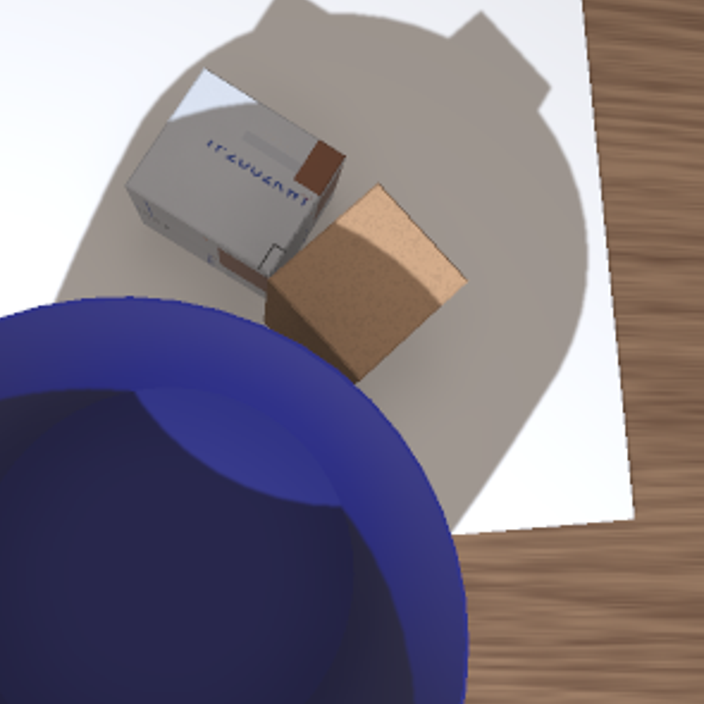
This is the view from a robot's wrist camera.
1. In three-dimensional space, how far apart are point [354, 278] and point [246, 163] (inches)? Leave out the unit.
2.9
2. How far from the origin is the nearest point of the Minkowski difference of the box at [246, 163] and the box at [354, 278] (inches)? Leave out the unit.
0.2
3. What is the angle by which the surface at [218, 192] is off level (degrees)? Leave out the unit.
0
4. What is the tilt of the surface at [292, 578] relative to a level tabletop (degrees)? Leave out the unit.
0
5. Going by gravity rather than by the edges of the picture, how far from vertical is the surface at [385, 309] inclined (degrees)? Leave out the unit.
90
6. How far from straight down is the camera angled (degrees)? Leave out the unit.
8
